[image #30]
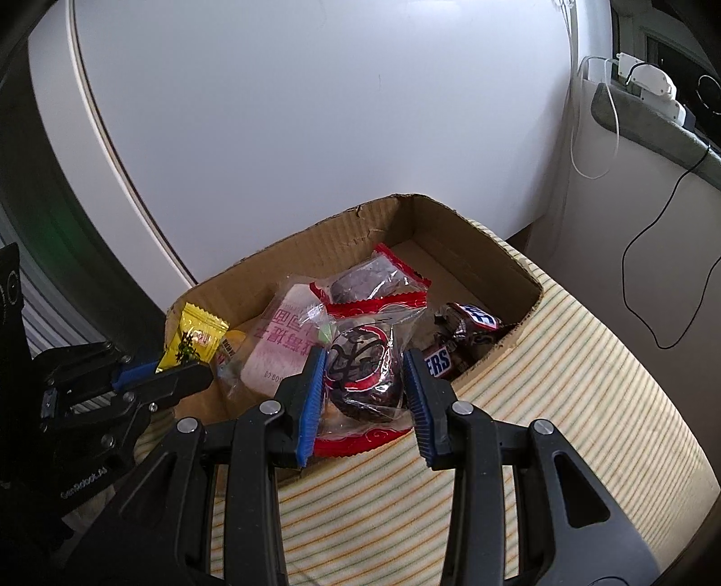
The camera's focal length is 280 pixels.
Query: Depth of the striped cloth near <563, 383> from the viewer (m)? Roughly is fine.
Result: 0.17
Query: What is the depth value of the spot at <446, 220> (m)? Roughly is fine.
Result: 0.24
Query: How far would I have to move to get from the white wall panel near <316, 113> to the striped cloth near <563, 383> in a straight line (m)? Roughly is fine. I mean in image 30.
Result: 0.29
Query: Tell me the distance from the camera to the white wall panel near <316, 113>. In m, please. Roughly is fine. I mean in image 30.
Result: 0.18
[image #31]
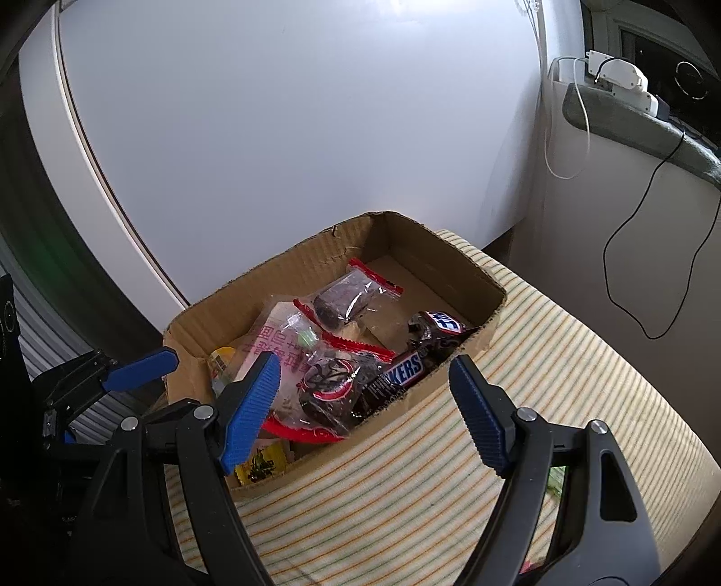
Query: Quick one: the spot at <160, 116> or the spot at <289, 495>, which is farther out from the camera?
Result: spot at <289, 495>
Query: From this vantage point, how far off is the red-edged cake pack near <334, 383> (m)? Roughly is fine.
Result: 0.15
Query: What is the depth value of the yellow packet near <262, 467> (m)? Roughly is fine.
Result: 0.17
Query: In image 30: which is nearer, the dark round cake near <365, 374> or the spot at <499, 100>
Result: dark round cake near <365, 374>
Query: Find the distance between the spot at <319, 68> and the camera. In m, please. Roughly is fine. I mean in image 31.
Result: 0.18
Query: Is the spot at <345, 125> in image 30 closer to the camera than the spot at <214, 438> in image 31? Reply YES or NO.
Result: NO
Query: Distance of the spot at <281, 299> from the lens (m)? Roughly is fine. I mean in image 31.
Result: 0.25
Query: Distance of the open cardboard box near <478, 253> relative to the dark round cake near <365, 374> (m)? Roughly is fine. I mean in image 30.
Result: 0.16
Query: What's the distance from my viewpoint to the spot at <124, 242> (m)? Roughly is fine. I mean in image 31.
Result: 0.16
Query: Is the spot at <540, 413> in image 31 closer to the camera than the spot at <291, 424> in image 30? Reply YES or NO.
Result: NO
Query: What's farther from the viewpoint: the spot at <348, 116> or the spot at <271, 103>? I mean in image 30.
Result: spot at <348, 116>
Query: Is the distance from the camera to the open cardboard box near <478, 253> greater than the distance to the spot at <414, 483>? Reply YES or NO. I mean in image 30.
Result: YES
